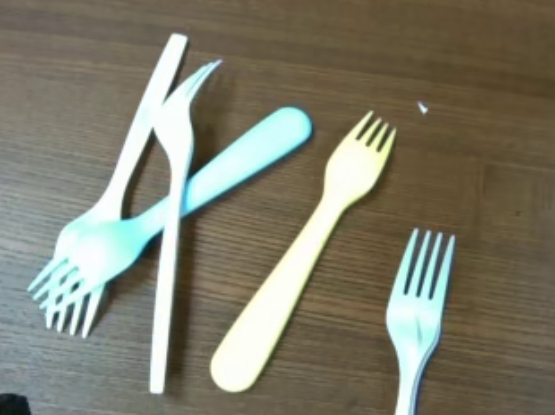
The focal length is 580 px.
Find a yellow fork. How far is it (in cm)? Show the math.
Location: (305, 271)
Edge pixels: (220, 388), (382, 122)
Apparent span = sqrt((382 - 220)**2 + (388 - 122)**2) = 311 px
Real span ~ 15.9 cm
Distance = focal length * real span / apparent span = 580 * 15.9 / 311 = 29.7 cm
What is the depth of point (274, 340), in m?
0.27
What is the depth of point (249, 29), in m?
0.33
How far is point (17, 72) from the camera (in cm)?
30.6
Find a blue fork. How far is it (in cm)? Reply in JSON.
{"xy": [251, 151], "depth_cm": 29.4}
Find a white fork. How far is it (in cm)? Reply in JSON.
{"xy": [412, 360], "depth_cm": 27.2}
